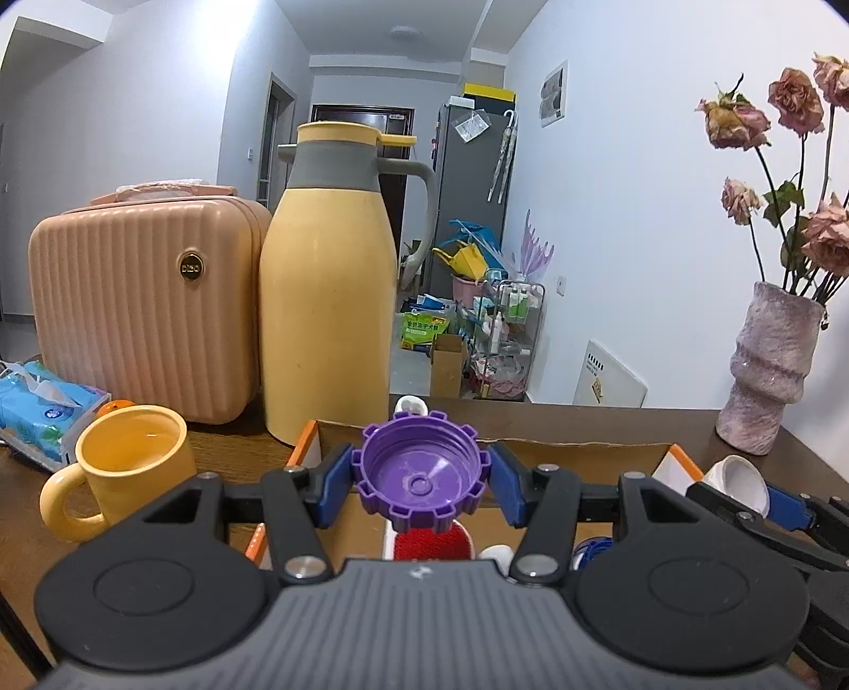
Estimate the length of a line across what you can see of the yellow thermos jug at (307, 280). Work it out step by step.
Physical span: about 13.7 cm
Opposite edges: (258, 272), (397, 296)
Span in pixels = sqrt((397 - 258)^2 + (296 - 272)^2) = 141 px
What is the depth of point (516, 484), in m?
0.11
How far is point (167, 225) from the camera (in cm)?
29.4
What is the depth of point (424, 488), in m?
0.15
